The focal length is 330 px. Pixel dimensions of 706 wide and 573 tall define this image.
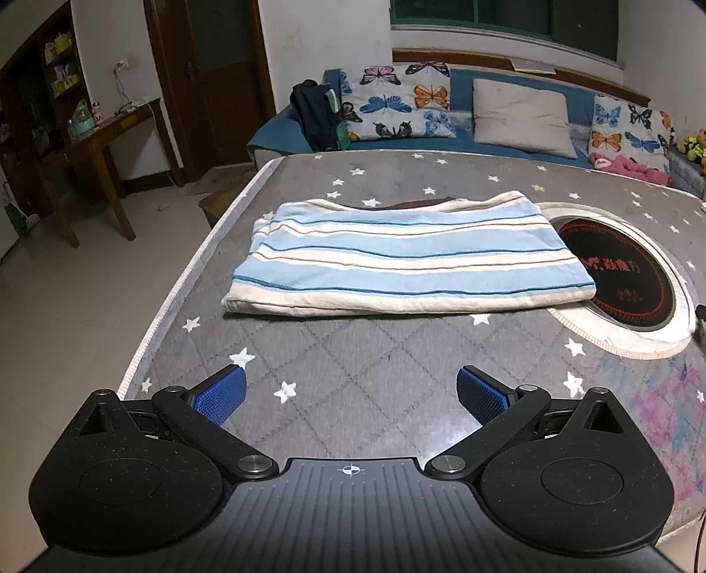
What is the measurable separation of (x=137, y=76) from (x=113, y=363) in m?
2.127

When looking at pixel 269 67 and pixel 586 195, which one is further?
pixel 269 67

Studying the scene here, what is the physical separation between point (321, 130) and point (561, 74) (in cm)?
175.8

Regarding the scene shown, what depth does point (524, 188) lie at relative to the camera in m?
0.506

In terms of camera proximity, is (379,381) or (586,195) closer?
(379,381)

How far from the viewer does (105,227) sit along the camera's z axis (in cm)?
208.0

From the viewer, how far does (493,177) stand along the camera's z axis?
540mm

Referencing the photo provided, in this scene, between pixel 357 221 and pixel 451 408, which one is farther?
pixel 357 221

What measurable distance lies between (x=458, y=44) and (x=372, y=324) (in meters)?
2.560

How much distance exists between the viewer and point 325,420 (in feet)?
0.822

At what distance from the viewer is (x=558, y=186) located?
1.688ft

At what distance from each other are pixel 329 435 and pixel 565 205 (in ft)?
1.688

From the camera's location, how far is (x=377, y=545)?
0.132 feet

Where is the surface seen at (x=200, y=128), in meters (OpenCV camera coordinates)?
(-1.239, -1.309, 2.267)

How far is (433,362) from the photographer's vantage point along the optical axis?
0.280 meters

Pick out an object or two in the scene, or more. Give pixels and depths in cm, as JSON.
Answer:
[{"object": "folded striped garment", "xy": [406, 256], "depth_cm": 37.4}, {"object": "desk", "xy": [375, 366], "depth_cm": 28.4}, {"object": "round black induction plate", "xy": [636, 273], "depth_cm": 34.2}]

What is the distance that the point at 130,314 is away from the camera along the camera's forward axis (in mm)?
1369

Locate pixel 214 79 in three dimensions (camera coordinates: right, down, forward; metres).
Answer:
(-1.072, -1.626, 2.026)
